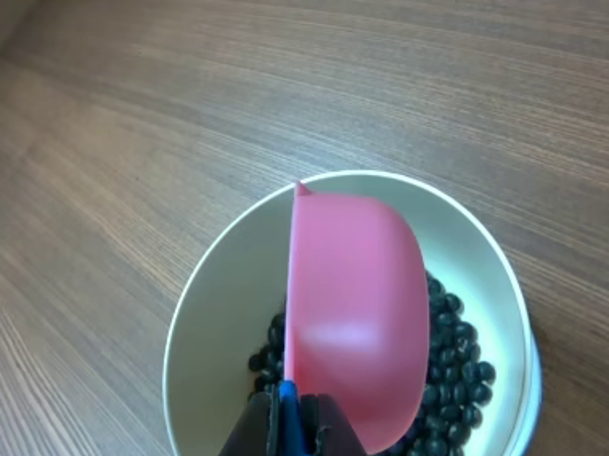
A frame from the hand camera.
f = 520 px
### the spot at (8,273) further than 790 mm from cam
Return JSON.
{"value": false}

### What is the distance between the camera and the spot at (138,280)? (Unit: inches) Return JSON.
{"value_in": 17.2}

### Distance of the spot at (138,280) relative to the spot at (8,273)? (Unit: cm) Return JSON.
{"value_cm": 18.9}

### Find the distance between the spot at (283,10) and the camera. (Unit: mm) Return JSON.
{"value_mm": 493}

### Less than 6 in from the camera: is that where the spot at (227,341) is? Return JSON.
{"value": false}

